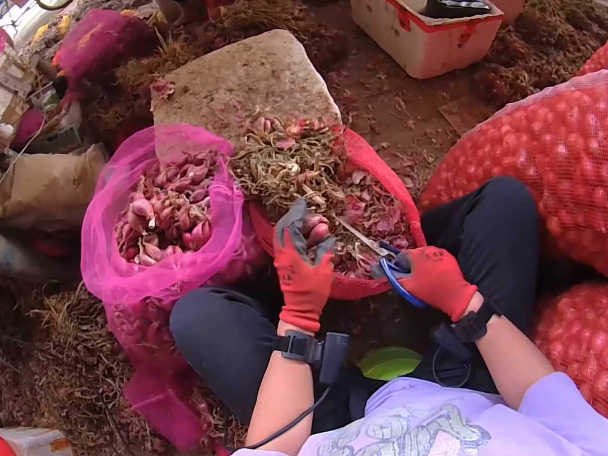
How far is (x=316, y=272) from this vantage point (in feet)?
1.310

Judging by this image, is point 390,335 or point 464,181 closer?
point 464,181

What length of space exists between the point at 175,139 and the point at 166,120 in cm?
10.6

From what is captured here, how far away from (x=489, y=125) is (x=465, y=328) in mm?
486

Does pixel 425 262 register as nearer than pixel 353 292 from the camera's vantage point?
Yes

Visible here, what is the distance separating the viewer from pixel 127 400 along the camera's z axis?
75.8cm

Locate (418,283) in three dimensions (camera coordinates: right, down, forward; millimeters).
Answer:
(153, 72, 391)

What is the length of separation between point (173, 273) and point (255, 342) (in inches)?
7.73

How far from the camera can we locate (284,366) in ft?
1.203

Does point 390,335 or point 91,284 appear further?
point 390,335

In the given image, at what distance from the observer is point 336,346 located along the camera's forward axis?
383mm

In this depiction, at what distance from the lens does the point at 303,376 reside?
37.0cm

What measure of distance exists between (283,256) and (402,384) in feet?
0.848

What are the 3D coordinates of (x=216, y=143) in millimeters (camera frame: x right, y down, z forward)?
(-181, -179, 614)

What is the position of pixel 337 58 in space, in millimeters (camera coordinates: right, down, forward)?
(138, -661, 1077)

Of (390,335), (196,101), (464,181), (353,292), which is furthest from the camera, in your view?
(390,335)

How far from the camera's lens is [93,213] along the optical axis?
0.503 meters

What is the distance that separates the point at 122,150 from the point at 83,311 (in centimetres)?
63.3

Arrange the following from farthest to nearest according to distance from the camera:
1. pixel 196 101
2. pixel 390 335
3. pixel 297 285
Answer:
pixel 390 335
pixel 196 101
pixel 297 285

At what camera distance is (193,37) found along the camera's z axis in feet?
4.244

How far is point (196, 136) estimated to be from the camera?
62.8 cm

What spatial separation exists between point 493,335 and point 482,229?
171 millimetres

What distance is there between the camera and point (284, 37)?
0.796 m
